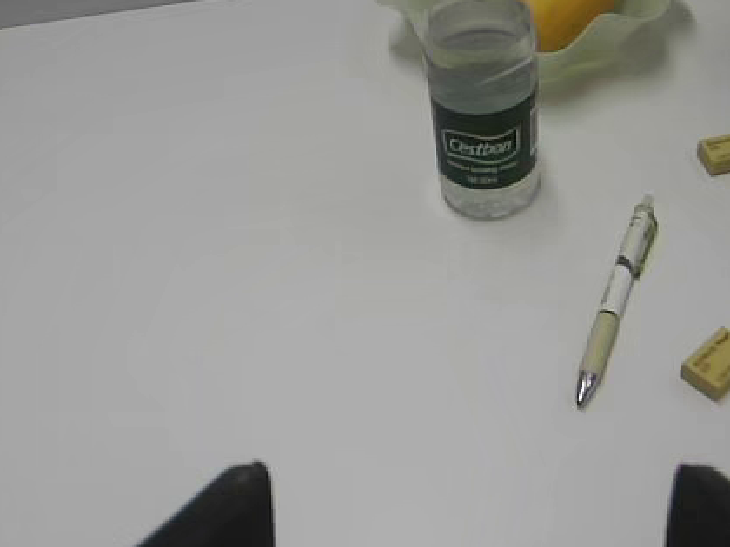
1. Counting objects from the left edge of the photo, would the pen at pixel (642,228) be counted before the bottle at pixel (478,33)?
no
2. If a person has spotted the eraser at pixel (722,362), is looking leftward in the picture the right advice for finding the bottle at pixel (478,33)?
yes
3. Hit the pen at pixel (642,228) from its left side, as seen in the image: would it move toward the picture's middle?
no
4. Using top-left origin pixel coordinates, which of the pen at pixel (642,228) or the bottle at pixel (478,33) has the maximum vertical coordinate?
the pen
